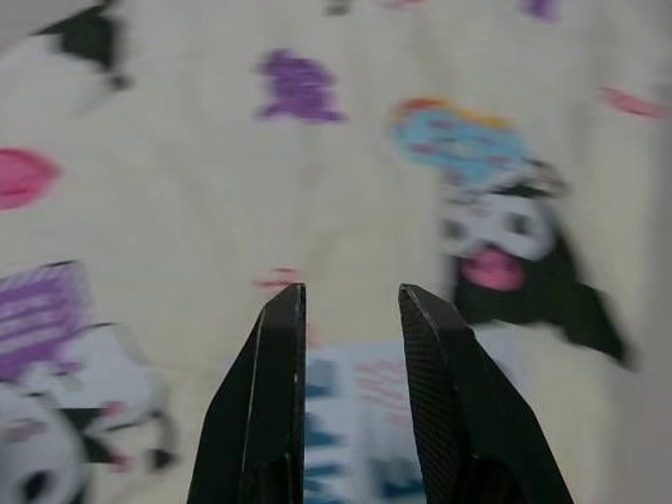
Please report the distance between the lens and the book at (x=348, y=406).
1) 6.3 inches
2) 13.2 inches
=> 2
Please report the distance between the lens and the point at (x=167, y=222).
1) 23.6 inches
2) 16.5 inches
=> 2
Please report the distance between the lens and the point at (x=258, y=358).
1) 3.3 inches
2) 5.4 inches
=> 1
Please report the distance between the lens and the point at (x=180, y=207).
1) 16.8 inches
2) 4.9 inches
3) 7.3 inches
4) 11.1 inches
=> 1
